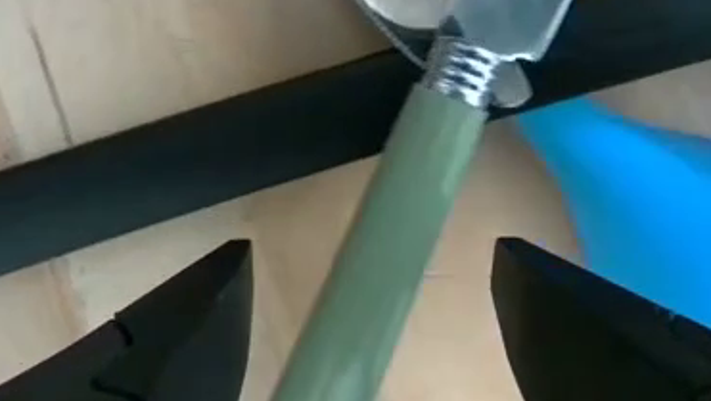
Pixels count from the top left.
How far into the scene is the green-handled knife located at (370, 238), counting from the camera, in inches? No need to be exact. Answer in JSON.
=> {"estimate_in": 4}
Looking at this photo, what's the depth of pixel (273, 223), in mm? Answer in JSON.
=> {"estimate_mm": 133}
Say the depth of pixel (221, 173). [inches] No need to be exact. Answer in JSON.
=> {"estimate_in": 5}
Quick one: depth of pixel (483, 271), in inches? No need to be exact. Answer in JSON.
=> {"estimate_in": 5}
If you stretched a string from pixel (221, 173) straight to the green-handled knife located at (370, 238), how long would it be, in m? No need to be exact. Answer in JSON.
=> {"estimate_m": 0.04}
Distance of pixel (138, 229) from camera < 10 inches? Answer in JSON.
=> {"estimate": true}
